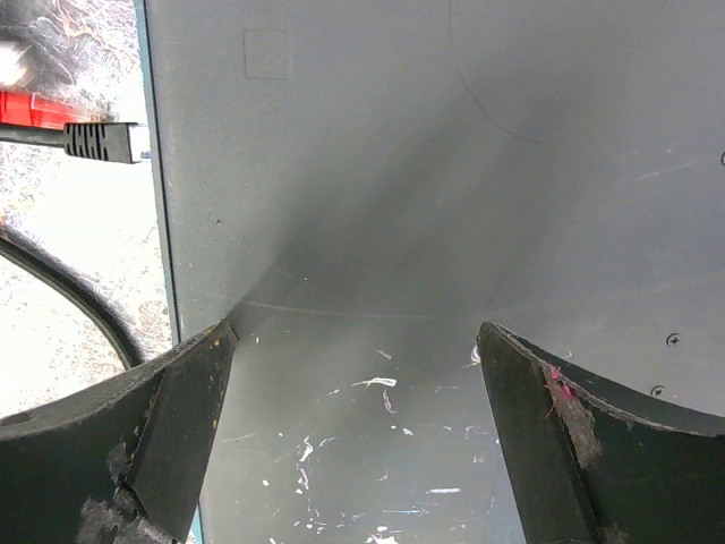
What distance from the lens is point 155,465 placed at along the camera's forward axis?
9.5 centimetres

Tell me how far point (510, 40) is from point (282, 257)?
9.9cm

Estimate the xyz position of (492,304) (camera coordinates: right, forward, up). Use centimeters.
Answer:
(4.9, 16.4, -1.2)

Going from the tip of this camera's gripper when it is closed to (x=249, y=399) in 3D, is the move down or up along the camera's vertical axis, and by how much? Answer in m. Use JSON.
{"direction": "down", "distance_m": 0.027}

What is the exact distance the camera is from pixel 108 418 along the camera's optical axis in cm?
7.7

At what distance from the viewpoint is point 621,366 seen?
177 mm

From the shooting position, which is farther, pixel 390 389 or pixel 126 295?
pixel 126 295

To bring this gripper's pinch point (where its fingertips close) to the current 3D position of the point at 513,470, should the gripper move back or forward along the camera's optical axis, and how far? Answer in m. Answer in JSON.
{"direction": "back", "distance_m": 0.030}

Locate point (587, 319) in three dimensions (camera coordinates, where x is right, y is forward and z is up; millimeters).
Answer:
(87, 169, -18)

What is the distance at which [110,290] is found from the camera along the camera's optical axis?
192mm

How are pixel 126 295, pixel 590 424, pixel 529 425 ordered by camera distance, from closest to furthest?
pixel 590 424
pixel 529 425
pixel 126 295

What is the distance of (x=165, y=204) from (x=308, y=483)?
12.4 centimetres

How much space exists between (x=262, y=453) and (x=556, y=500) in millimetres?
119

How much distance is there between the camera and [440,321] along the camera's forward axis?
16.4cm

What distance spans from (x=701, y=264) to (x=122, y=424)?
0.194 metres

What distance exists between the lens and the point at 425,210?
0.490 ft

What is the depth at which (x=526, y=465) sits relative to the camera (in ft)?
0.361

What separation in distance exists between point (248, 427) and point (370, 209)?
0.097 metres

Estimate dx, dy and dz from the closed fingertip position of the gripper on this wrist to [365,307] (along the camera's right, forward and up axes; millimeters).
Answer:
(4, 11, 8)

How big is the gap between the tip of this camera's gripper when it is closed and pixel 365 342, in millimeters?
17

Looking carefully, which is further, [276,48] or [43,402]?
[43,402]

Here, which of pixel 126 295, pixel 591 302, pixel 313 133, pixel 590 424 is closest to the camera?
pixel 590 424

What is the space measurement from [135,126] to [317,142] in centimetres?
6.2

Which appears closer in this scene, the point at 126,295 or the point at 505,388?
the point at 505,388

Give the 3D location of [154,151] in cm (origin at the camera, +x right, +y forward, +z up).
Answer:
(-6.4, 13.7, 3.8)

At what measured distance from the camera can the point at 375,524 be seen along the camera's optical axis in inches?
7.64

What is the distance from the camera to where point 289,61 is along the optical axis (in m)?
0.129
